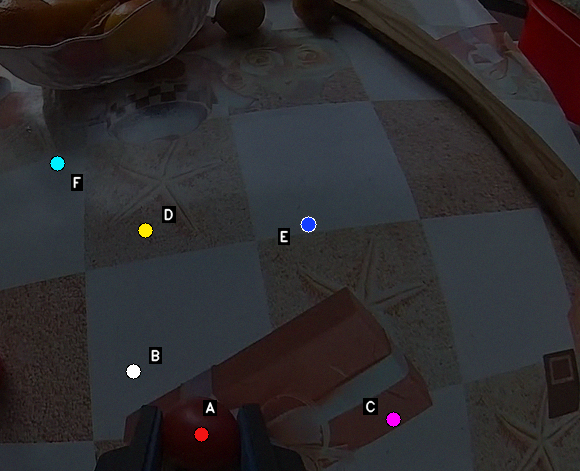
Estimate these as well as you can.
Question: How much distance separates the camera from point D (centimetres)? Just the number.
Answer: 14.7

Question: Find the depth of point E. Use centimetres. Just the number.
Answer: 15.1

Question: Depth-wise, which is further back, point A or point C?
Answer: point C

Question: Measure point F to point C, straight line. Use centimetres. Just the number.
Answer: 17.5

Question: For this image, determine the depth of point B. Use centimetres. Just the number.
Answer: 12.4

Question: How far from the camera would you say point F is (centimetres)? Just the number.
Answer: 16.1

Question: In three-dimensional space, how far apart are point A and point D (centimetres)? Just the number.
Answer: 8.3

